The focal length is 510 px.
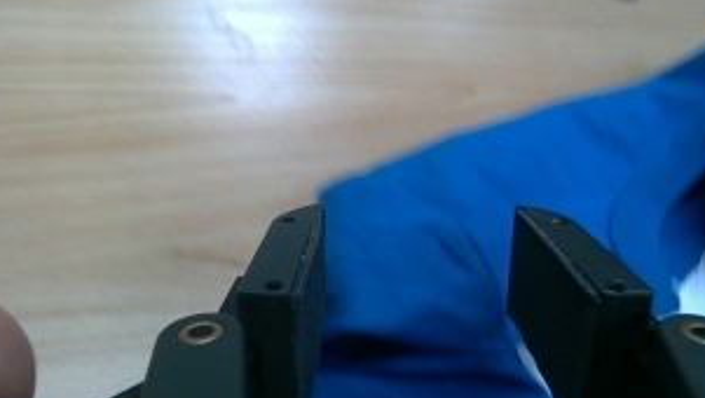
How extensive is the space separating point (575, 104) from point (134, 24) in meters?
0.171

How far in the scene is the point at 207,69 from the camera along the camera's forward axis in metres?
0.181

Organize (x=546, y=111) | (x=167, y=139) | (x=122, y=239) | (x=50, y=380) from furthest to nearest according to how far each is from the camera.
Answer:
1. (x=546, y=111)
2. (x=167, y=139)
3. (x=122, y=239)
4. (x=50, y=380)

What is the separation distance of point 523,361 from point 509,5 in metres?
0.200

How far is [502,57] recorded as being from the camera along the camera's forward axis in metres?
0.233

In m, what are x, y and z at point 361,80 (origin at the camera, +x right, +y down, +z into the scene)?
(0.004, -0.045, 0.198)

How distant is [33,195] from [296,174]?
0.234 ft

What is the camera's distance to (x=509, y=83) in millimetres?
221

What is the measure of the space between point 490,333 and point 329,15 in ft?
0.495

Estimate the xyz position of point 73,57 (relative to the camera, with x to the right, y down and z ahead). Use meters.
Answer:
(-0.090, -0.046, 0.170)

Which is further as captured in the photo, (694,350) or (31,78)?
(31,78)

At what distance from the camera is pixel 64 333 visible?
119 mm

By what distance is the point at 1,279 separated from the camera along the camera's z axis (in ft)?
0.403

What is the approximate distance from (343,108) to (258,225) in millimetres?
60

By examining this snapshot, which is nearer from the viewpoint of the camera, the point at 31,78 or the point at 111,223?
the point at 111,223

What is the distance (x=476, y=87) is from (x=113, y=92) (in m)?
0.137

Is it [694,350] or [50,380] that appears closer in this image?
[694,350]

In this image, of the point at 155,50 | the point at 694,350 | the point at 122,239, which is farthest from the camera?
the point at 155,50

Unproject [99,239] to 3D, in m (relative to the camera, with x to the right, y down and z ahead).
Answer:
(-0.066, 0.011, 0.134)

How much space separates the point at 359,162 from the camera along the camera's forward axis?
6.79 inches

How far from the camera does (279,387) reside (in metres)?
0.071

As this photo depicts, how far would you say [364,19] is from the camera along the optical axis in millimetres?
223

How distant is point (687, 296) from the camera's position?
6.64 inches
